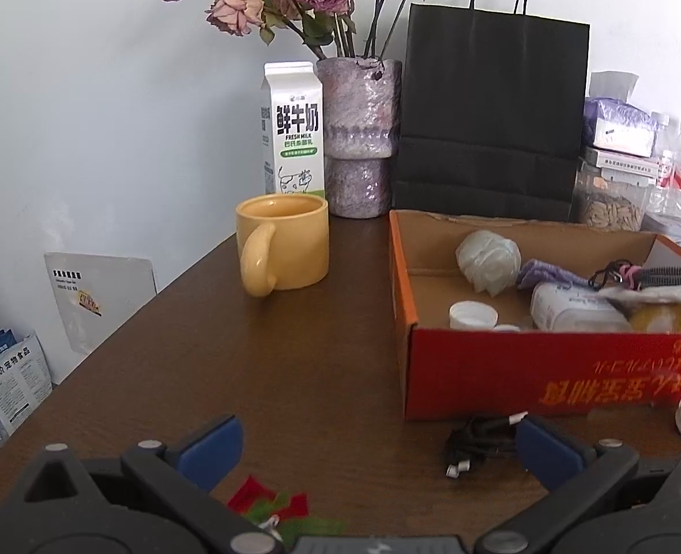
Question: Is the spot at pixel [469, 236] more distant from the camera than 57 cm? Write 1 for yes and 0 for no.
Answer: 0

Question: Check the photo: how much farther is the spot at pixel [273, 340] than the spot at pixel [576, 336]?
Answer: 12.8 cm

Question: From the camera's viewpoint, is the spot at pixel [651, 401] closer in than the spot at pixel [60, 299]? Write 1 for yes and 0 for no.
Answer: 1

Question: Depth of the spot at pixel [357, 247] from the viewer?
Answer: 53.5 cm

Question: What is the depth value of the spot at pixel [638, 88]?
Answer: 53.1 cm

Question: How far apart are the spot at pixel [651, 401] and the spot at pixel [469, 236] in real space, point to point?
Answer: 24.2 cm

